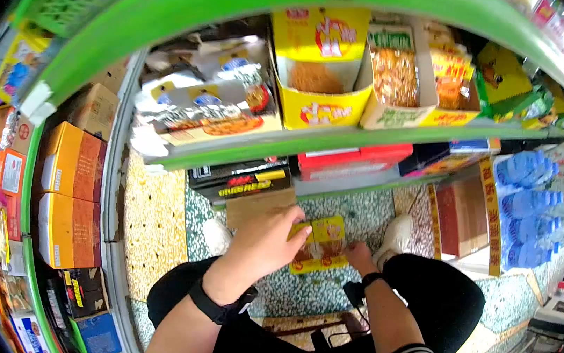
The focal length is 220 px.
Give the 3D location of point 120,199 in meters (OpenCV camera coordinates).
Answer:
(-0.749, 0.104, 0.786)

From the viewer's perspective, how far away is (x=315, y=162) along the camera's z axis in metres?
0.465

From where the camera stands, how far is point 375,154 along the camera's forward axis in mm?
426

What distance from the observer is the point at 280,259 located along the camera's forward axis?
26.3cm

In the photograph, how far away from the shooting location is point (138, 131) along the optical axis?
0.305m

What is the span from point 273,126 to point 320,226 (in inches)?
19.11

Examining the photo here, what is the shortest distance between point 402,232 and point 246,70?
680 millimetres

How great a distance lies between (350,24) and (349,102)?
3.81 inches

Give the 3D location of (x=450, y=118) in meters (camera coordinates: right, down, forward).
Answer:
(0.278, -0.097, 0.265)

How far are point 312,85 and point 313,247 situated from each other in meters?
0.570

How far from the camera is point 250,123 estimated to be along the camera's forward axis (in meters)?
0.292

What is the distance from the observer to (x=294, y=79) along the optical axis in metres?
0.265

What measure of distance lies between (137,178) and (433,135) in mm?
1097

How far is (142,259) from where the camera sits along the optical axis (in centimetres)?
76.3

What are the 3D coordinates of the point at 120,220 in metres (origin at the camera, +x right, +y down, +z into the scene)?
(-0.758, 0.207, 0.786)

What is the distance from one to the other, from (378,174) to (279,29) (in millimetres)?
509

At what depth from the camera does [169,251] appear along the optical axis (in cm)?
76.8

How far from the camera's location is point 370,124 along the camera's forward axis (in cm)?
28.5
